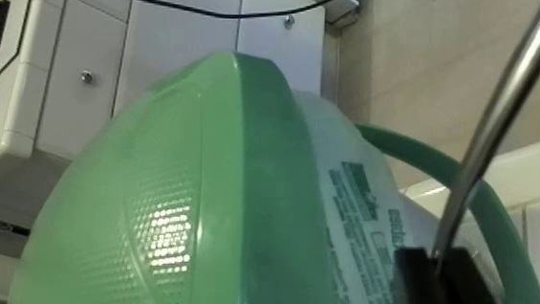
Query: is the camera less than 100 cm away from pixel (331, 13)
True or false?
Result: False.
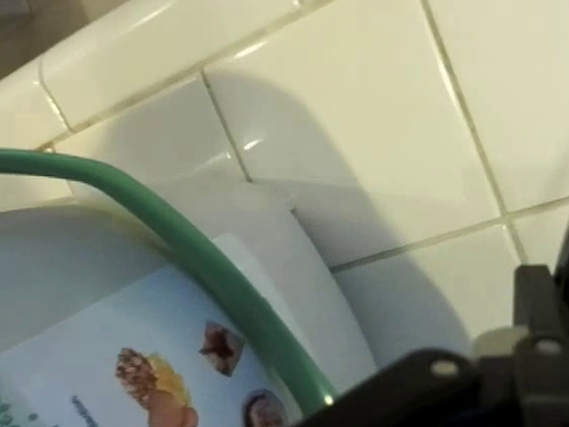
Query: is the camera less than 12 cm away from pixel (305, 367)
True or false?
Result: False.
